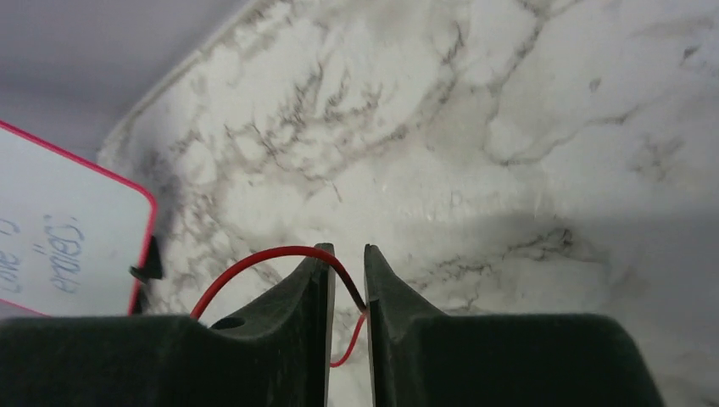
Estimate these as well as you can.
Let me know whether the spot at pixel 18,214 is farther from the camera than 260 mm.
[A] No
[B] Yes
B
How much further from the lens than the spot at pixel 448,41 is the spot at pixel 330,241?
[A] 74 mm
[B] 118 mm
A
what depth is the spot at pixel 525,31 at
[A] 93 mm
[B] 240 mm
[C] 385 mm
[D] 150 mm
D
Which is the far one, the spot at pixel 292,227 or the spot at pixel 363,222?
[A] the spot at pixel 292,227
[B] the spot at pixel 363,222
A
